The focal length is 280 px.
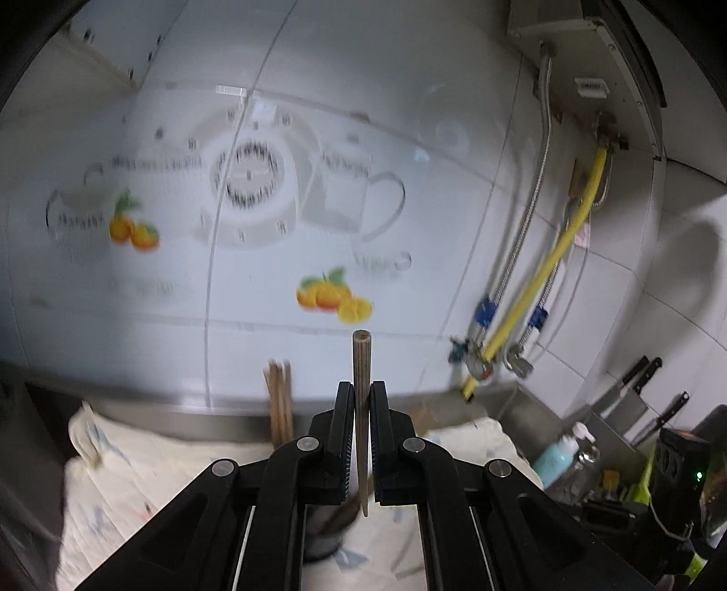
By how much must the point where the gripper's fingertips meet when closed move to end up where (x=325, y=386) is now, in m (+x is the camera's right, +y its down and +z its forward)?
(-0.055, 0.065, 0.254)

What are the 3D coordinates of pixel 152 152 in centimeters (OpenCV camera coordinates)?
(-20.1, -15.5, 17.5)

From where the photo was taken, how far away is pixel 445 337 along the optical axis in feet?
1.424

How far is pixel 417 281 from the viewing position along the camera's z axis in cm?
36.3

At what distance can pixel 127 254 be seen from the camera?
206 millimetres

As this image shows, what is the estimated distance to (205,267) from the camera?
0.252m

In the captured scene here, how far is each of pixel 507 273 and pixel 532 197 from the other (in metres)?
0.119

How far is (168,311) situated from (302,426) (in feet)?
0.759

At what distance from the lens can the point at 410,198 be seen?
30.5 cm

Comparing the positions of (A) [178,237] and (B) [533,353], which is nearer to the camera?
(A) [178,237]

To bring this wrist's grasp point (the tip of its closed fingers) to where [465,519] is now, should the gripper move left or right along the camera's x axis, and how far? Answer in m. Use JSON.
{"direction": "right", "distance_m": 0.024}

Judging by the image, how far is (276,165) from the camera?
0.234 meters

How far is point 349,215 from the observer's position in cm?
28.9

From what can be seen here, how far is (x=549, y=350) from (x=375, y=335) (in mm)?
448

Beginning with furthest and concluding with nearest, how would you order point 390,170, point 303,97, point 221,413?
1. point 221,413
2. point 390,170
3. point 303,97

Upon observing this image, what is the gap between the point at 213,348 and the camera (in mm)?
294

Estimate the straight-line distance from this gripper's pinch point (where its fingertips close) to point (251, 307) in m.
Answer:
0.208

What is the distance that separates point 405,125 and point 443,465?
0.320 metres

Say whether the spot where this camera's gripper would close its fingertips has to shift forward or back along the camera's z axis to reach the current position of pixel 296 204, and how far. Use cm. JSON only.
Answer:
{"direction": "forward", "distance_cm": 13.1}

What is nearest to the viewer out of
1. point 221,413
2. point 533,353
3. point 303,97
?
point 303,97

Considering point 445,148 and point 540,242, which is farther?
point 540,242

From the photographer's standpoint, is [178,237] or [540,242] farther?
[540,242]

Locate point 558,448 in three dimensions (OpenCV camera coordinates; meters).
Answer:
(0.397, 0.272, 0.425)

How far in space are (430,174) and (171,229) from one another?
29.3cm

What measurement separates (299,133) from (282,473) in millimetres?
277

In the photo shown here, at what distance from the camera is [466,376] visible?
51.3 centimetres

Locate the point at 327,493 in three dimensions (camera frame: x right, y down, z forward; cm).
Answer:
(-1.0, 5.0, 6.7)
